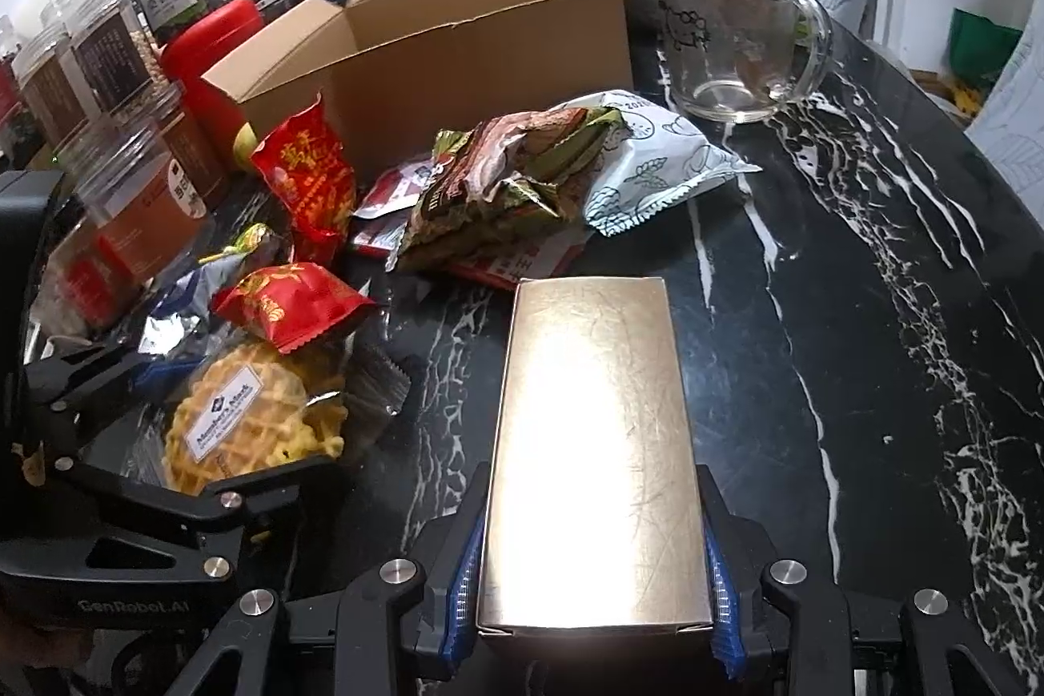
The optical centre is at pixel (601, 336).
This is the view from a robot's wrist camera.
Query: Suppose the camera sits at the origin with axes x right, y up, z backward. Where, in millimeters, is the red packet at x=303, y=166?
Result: (-143, 88, -200)
